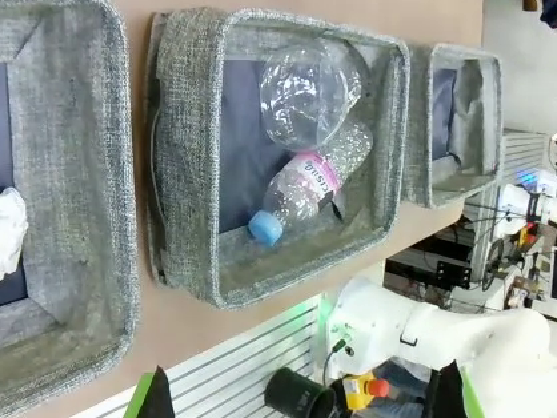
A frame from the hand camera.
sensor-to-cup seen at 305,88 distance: 459 mm
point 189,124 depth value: 316 mm
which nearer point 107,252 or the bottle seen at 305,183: point 107,252
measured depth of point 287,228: 507 mm
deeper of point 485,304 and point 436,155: point 485,304
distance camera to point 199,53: 300 mm
